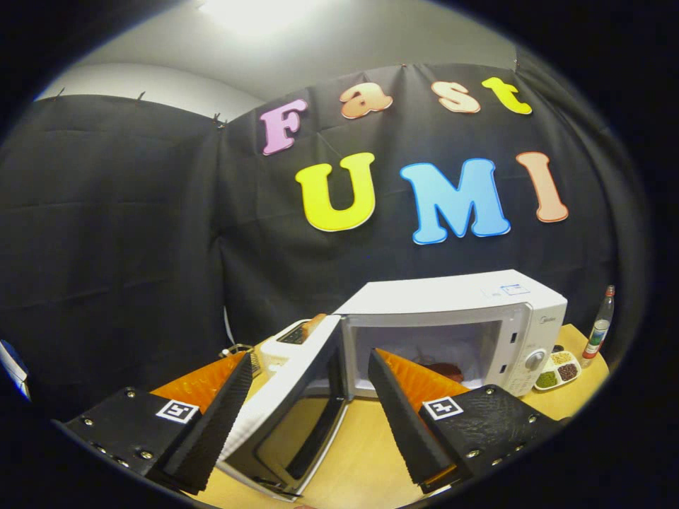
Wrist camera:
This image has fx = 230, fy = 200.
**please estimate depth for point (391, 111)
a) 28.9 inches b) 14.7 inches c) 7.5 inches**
a)

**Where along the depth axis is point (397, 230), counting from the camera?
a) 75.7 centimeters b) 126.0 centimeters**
a)

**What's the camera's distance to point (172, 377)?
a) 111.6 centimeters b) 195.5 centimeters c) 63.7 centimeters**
c)

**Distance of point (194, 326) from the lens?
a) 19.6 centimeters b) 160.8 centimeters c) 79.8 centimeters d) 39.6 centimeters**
c)

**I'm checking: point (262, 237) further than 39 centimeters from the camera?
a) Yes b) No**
a)

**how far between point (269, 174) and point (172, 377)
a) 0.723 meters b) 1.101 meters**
b)

